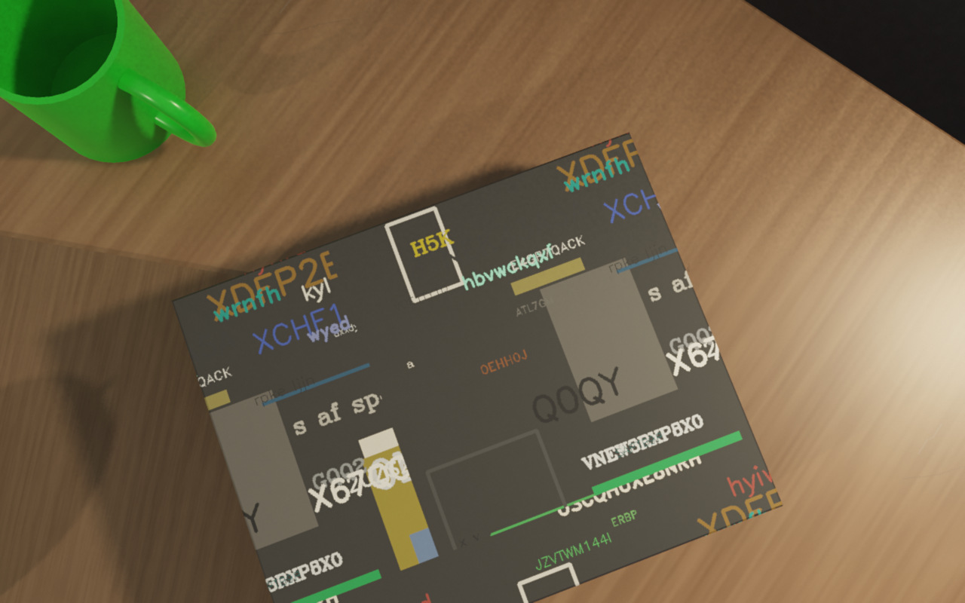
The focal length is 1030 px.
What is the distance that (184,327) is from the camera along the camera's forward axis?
436 millimetres

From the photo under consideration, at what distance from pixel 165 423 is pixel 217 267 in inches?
3.09

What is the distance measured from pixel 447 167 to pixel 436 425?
143mm

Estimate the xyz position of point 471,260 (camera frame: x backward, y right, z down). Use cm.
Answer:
(-43.9, -0.5, -1.8)

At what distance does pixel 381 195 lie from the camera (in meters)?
0.509

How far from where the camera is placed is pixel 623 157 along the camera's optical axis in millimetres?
445

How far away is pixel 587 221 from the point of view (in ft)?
1.448

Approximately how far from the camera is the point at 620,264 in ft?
1.439

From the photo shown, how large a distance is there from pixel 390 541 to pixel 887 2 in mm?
431

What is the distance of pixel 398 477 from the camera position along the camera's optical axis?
1.399 ft

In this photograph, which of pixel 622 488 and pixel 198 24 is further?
pixel 198 24

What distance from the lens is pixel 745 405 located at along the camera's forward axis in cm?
49.3

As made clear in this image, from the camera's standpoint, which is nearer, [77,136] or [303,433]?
[303,433]

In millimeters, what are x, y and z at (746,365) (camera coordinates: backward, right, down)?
(-495, 127, 31)

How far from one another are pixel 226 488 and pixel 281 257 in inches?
4.48

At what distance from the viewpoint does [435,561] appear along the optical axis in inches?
16.59

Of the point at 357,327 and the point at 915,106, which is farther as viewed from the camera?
the point at 915,106
